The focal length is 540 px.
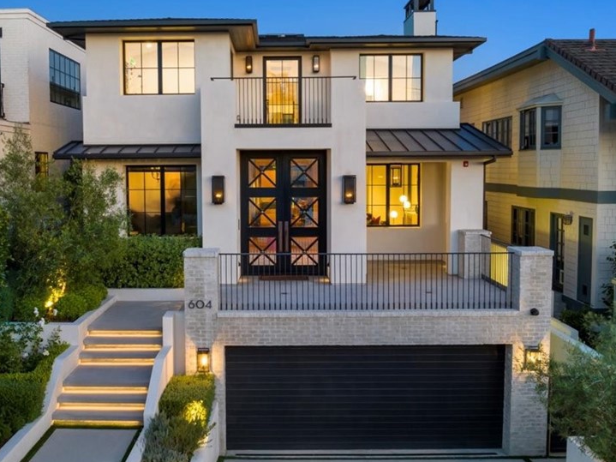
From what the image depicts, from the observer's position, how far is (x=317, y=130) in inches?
512

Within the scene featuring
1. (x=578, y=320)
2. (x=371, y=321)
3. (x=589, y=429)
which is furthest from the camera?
(x=578, y=320)

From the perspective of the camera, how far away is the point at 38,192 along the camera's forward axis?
11.0m

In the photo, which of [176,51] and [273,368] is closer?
[273,368]

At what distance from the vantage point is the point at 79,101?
20.4 meters

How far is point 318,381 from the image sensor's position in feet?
35.2

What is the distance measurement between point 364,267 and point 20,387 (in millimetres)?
7580

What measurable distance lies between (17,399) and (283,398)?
15.6 ft

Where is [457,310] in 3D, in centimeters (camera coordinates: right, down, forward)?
(279, 149, 1055)

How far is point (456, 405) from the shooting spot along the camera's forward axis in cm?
1093

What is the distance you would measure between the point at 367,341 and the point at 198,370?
3.27 m

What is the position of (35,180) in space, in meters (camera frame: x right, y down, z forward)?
(-5.83, -1.08, 11.14)

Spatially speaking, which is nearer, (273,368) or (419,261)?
(273,368)

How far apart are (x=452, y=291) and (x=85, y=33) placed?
36.8ft

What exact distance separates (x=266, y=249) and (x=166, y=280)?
260 cm

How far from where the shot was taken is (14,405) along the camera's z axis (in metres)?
8.47

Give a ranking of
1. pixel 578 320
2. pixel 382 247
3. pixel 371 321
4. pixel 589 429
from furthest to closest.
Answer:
pixel 382 247
pixel 578 320
pixel 371 321
pixel 589 429

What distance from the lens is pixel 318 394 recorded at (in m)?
10.8

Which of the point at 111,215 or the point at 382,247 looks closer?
the point at 111,215

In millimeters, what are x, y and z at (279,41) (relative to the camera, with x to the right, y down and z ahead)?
(-848, -5623, 15783)

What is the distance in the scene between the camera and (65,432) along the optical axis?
8.95 metres

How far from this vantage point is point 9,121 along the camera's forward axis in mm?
15569

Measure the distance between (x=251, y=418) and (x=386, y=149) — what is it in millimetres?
7327
